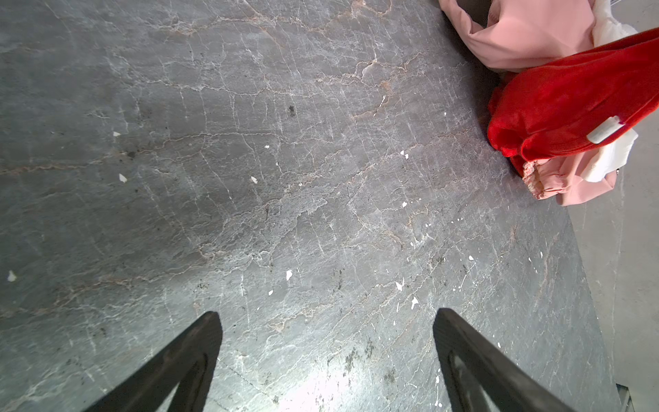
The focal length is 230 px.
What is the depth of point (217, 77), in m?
0.17
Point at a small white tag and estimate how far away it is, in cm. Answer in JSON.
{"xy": [593, 135], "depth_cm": 25.8}
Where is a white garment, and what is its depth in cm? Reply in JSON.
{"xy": [598, 165], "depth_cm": 33.4}
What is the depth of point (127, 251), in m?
0.12
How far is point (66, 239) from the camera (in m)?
0.12
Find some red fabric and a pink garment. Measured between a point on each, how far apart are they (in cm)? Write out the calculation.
Red fabric: pixel (559, 99), depth ≈ 27.9 cm
Pink garment: pixel (536, 32), depth ≈ 30.9 cm
Difference across the image ≈ 9.6 cm
Depth difference = 30.9 − 27.9 = 3.0 cm
Straight-line distance = √(difference across the image² + depth difference²) = √(9.6² + 3.0²) = 10.1 cm
